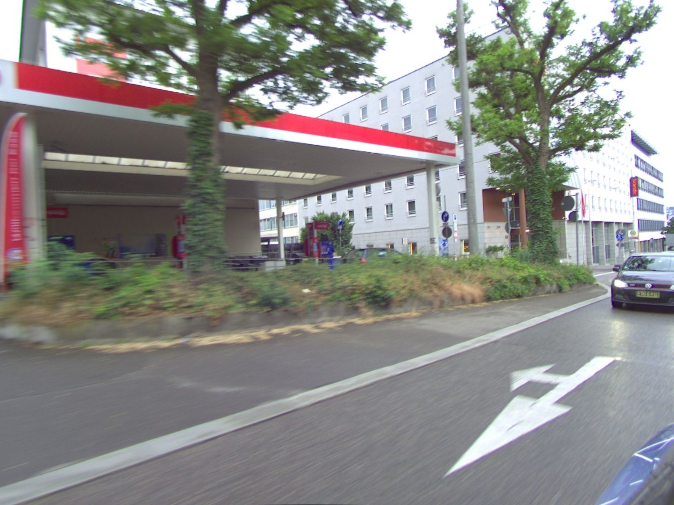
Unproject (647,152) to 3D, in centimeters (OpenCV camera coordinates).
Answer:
(5585, -1739, 7878)

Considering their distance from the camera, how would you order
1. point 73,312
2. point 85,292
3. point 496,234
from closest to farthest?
point 73,312 < point 85,292 < point 496,234

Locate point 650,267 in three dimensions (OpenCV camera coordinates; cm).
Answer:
(920, 41, 1291)

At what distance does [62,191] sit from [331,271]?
19.7 meters

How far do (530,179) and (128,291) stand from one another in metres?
15.5

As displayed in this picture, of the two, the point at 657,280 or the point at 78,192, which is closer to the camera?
the point at 657,280

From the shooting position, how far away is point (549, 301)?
12314 millimetres

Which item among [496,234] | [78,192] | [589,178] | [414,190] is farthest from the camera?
[589,178]

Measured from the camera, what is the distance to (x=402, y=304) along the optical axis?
32.1ft

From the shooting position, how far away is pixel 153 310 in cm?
653

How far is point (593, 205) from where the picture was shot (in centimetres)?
4909

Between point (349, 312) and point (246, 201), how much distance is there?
887 inches

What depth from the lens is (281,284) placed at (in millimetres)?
8000

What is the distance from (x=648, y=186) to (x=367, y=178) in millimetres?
76046

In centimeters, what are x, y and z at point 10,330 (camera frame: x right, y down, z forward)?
(-478, 109, 585)

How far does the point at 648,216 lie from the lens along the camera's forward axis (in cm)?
7548

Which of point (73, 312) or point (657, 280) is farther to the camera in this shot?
point (657, 280)

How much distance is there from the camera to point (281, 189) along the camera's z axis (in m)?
27.2

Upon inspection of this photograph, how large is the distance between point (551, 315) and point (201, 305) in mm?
7681

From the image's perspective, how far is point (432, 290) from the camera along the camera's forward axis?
10.7 m

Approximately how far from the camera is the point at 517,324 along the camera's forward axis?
8567mm

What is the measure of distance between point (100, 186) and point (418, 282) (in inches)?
744

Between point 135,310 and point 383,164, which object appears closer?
point 135,310
